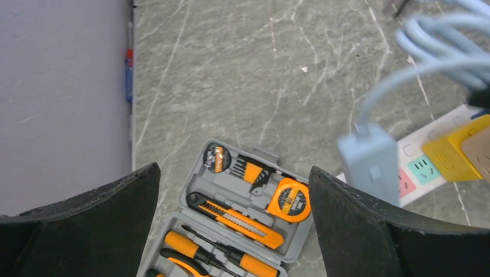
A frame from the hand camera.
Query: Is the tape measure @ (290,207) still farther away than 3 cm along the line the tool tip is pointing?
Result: yes
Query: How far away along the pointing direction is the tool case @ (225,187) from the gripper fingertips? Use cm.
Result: 11.0 cm forward.
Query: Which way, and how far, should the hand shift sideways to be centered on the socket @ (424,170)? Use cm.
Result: Best guess: 25.7 cm right.
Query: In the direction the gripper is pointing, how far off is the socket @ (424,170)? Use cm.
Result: The socket @ (424,170): 10.7 cm.
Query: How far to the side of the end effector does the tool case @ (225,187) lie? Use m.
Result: Roughly 0.025 m left for the tool case @ (225,187).
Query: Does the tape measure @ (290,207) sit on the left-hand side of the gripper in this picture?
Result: no
